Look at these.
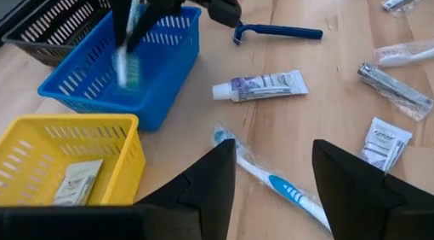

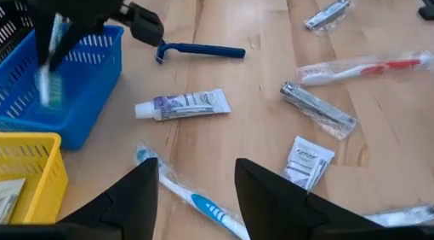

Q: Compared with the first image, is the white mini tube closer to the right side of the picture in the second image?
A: no
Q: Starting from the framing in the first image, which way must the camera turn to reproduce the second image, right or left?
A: right
